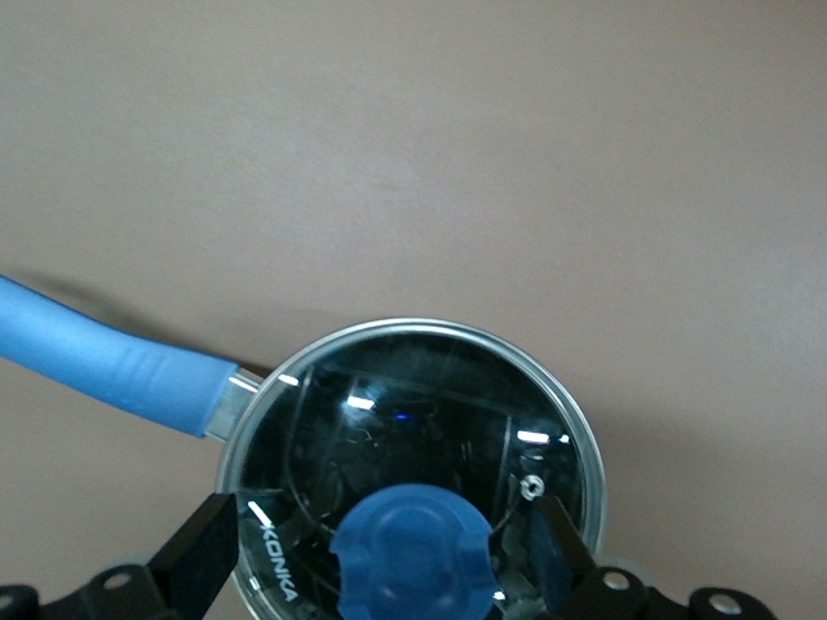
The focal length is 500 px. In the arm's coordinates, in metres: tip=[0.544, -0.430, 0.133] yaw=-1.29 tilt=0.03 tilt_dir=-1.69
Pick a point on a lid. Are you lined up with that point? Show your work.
Lid: pixel (401, 401)
Going straight down, the gripper lands at: (387, 488)
Error right in the picture ≈ 0.006 m
Error up in the picture ≈ 0.019 m
Picture right, in the arm's axes = (cos(yaw), sin(yaw)) = (cos(-1.29), sin(-1.29)) = (0.277, -0.961)
Picture up, in the arm's axes = (-sin(yaw), cos(yaw)) = (0.961, 0.277)
Move = error right * picture right + error up * picture up = 0.006 * (0.277, -0.961) + 0.019 * (0.961, 0.277) = (0.020, -0.001) m
New position = tip + move = (0.544, -0.430) + (0.020, -0.001) = (0.564, -0.431) m
Distance to move = sqrt(0.020^2 + (-0.001)^2) = 0.02002 m
Lined up (within 0.02 m)? 0.02002 >= 0.02, so no
